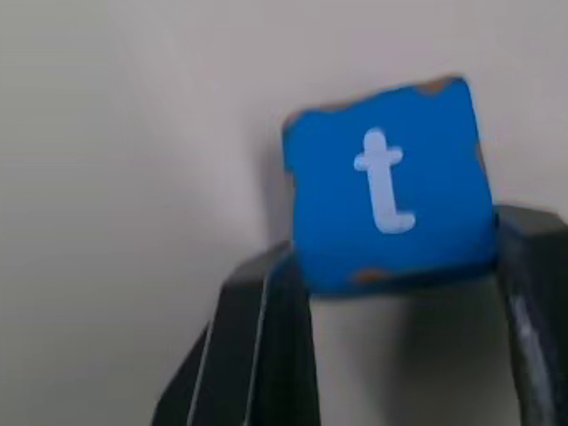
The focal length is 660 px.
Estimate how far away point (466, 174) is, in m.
0.099
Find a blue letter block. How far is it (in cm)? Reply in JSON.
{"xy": [388, 171], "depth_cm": 10.2}
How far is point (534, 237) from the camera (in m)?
0.080
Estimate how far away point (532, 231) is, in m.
0.082
